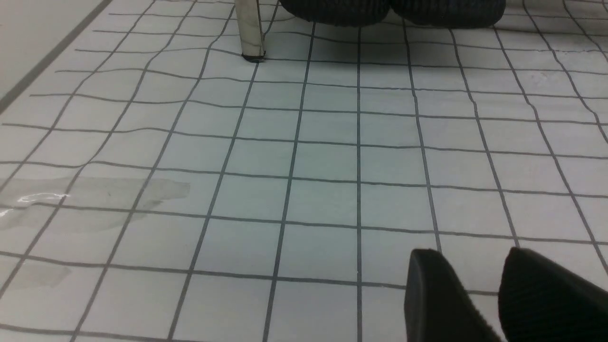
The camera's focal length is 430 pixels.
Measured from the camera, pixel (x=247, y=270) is 26.1 cm away.
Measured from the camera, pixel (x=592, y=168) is 33.9 cm away.
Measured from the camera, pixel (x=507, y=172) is 33.4 cm away.
